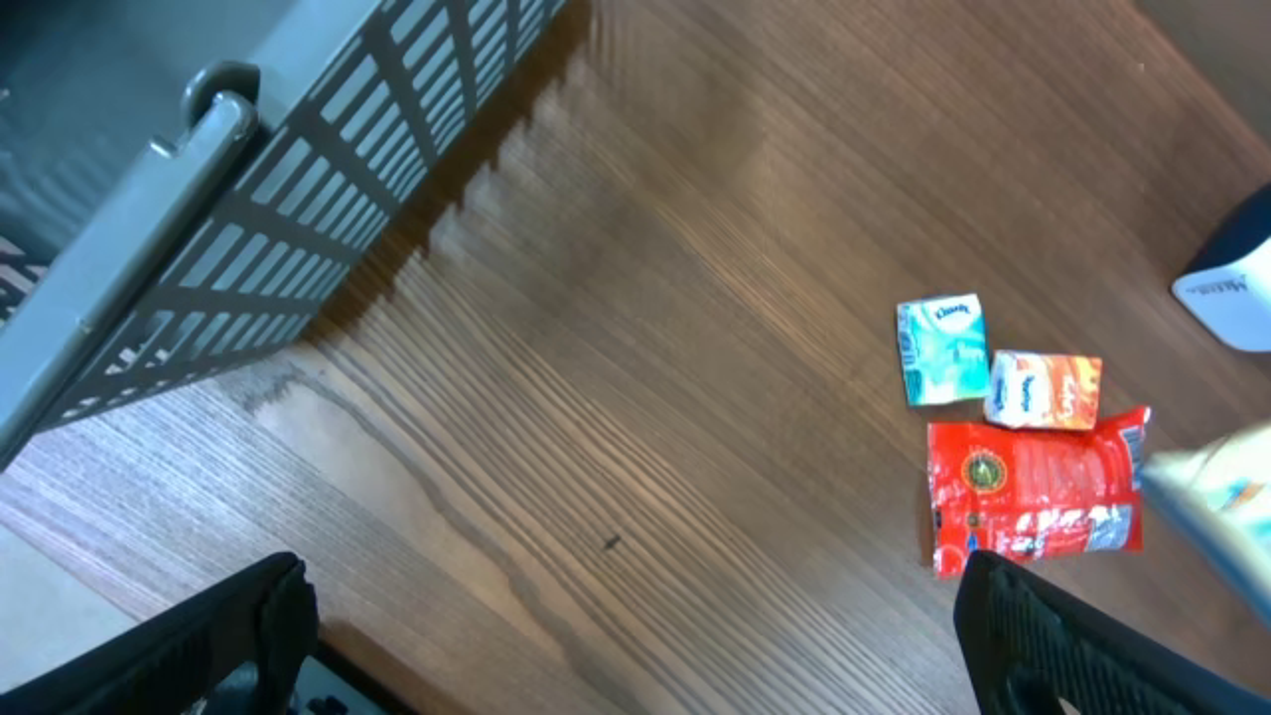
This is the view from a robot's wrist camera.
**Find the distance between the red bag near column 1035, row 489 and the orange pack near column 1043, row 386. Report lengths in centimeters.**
roughly 7.2 centimeters

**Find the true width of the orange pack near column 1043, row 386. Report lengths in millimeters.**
Around 50 millimeters, I'd say.

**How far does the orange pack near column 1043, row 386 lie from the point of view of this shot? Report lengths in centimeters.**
Its depth is about 44.9 centimeters.

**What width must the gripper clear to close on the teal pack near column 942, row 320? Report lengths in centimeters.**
Best guess: 5.6 centimeters.

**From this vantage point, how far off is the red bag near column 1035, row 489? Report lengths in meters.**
Looks like 0.446 meters.

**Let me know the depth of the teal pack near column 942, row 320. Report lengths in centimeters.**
The camera is 43.8 centimeters from the teal pack near column 942, row 320.

